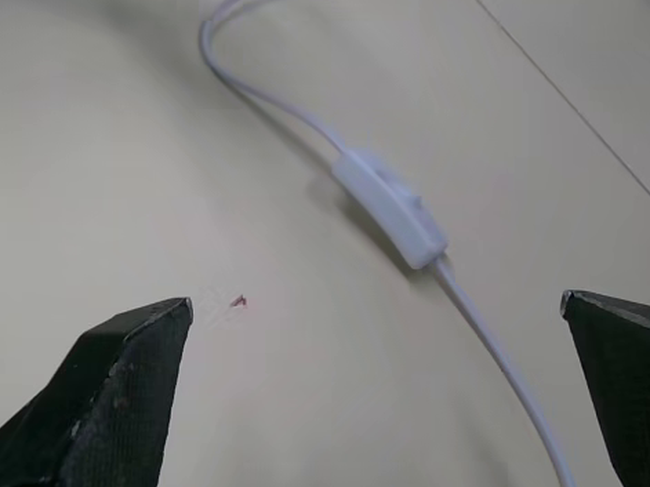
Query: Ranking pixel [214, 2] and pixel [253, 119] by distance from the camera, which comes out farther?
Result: pixel [214, 2]
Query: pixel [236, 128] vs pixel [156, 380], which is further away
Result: pixel [236, 128]
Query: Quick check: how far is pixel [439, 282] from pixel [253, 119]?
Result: about 4.9 in
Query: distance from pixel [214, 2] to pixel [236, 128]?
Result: about 4.2 in
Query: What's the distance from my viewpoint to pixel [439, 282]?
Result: about 9.3 in
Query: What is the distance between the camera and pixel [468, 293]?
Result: about 9.2 in
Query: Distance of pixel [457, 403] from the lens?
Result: about 7.9 in
